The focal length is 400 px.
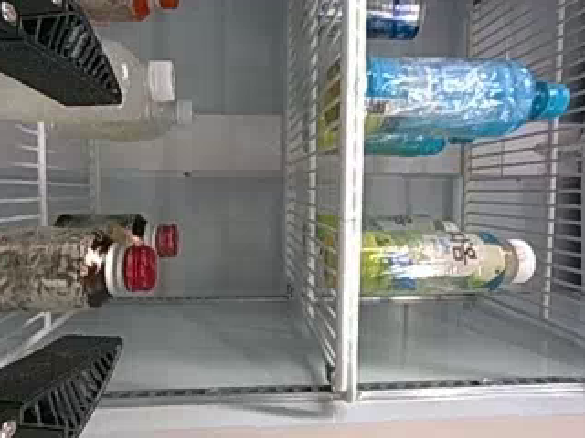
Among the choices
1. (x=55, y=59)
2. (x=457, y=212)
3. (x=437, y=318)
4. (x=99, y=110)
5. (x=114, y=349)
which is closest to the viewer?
(x=55, y=59)

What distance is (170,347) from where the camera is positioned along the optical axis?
1.328 feet

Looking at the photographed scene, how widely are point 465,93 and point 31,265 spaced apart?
0.36 metres

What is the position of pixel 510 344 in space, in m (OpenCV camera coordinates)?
(0.235, 0.135, 0.440)

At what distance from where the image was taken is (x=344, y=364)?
27.8 cm

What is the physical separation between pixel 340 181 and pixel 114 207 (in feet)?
1.41

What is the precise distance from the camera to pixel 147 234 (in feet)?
1.39

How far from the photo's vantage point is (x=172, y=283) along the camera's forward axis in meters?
0.60

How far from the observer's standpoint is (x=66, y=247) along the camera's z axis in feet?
0.95

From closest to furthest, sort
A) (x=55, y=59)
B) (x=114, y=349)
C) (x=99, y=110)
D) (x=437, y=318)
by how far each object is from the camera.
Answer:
(x=55, y=59), (x=114, y=349), (x=99, y=110), (x=437, y=318)

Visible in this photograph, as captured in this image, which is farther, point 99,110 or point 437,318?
point 437,318

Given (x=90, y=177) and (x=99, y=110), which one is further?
(x=90, y=177)

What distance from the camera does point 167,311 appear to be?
0.53 meters

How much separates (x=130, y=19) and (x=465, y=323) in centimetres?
54.3

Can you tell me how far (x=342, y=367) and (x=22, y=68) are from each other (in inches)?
9.85

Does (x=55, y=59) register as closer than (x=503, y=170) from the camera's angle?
Yes

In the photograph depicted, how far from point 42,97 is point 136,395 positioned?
237mm

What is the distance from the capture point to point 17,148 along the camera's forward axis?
0.36m

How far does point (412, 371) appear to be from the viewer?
36.4cm

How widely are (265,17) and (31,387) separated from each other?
0.59m

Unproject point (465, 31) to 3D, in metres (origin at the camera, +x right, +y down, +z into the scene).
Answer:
(0.269, -0.293, 0.632)

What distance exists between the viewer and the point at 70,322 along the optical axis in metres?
0.47

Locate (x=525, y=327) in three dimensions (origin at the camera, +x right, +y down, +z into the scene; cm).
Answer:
(28.0, 13.1, 49.3)
